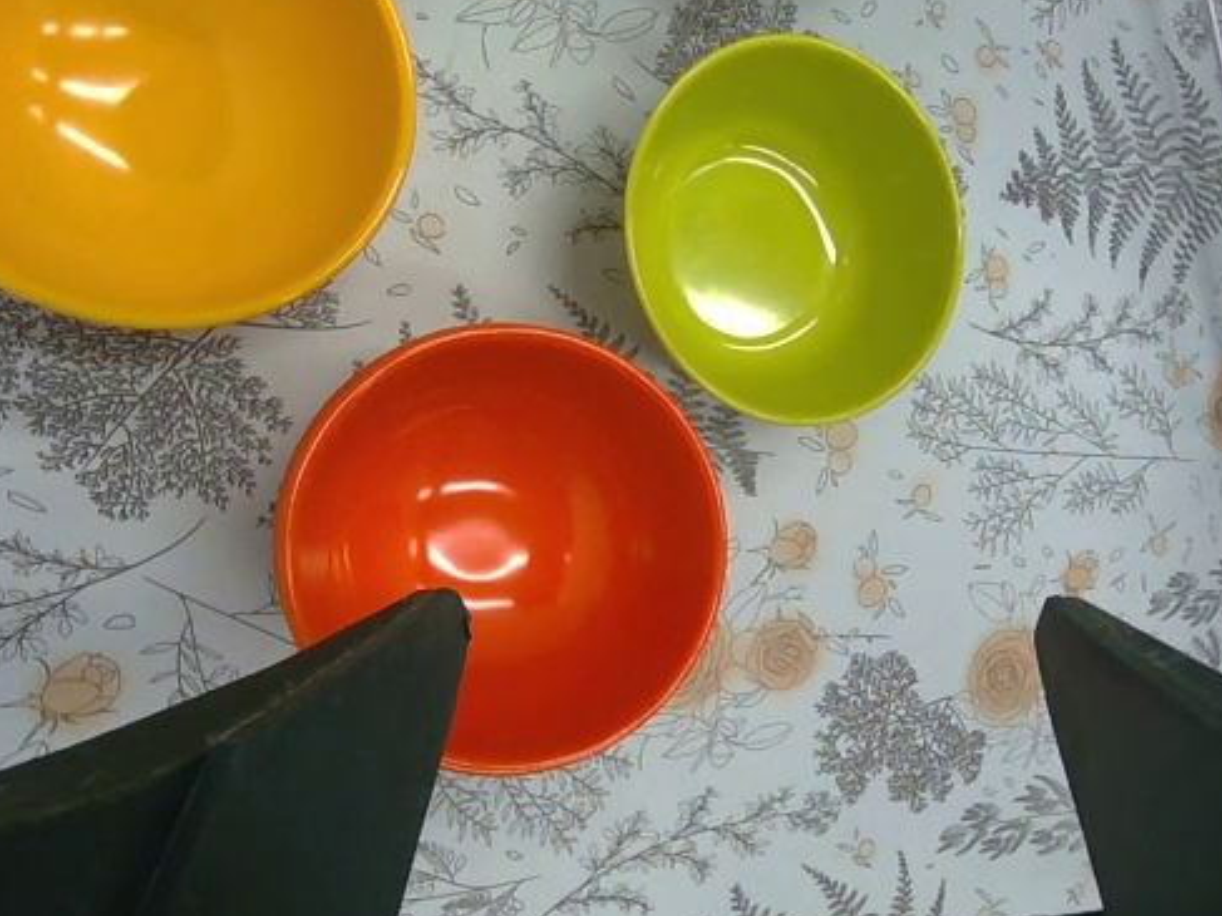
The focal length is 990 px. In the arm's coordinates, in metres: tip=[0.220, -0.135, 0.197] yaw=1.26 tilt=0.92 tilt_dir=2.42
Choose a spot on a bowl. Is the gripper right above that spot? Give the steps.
Bowl: at (508, 465)
Going straight down, the gripper lands at: (502, 530)
Gap right in the picture ≈ 0.000 m
Gap up in the picture ≈ 0.019 m
Picture right, in the arm's axes = (cos(yaw), sin(yaw)) = (cos(1.26), sin(1.26)) = (0.306, 0.952)
Picture up, in the arm's axes = (-sin(yaw), cos(yaw)) = (-0.952, 0.306)
Move = gap right * picture right + gap up * picture up = 0.000 * (0.306, 0.952) + 0.019 * (-0.952, 0.306) = (-0.018, 0.006) m
New position = tip + move = (0.220, -0.135) + (-0.018, 0.006) = (0.202, -0.129) m
Distance to move = sqrt((-0.018)^2 + 0.006^2) = 0.019 m
Lined up (within 0.02 m)? 0.019 < 0.02, so yes
